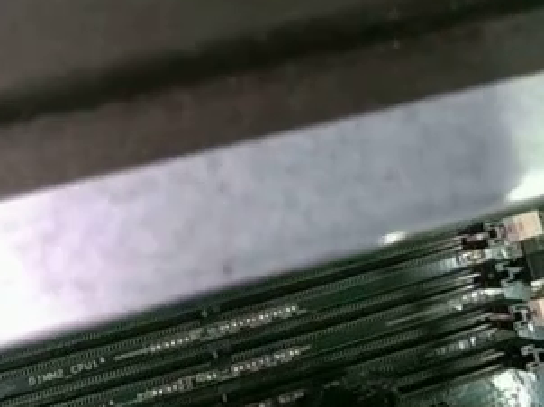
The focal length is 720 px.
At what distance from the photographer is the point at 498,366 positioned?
0.183 m

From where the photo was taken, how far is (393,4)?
1.38 inches

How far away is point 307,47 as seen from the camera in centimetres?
3.5

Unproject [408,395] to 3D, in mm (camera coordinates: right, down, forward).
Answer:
(34, 47, 178)

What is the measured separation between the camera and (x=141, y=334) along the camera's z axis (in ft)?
0.586

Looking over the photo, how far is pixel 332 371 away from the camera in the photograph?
0.180 metres

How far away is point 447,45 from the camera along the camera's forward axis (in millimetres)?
36

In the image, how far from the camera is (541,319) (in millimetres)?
171

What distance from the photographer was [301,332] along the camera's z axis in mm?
181

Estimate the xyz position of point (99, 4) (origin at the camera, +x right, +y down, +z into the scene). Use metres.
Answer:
(-0.008, -0.009, 0.033)

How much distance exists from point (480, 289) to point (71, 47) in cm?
16.5

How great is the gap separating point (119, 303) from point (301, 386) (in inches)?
5.99

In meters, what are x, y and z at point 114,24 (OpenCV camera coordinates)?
(-0.007, -0.008, 0.034)

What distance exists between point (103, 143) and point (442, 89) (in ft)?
0.056

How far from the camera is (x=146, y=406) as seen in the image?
177 millimetres
